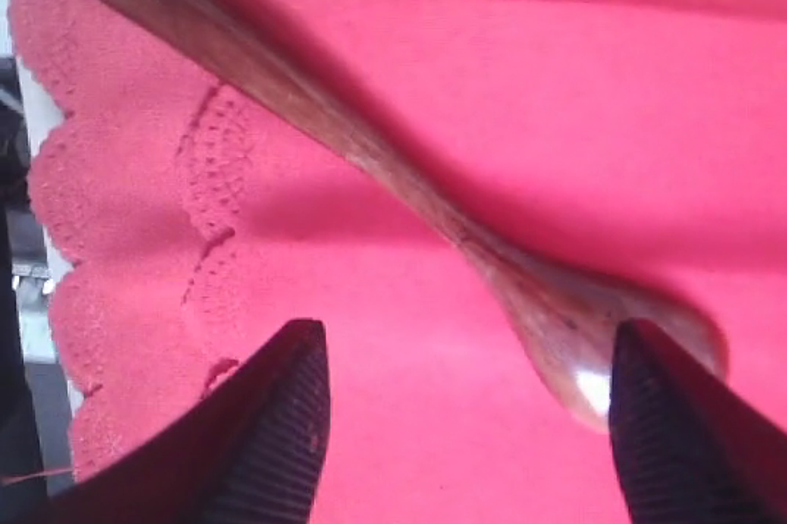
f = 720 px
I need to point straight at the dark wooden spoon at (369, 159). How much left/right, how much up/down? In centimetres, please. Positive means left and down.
2, -2

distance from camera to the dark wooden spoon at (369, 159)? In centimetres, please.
16

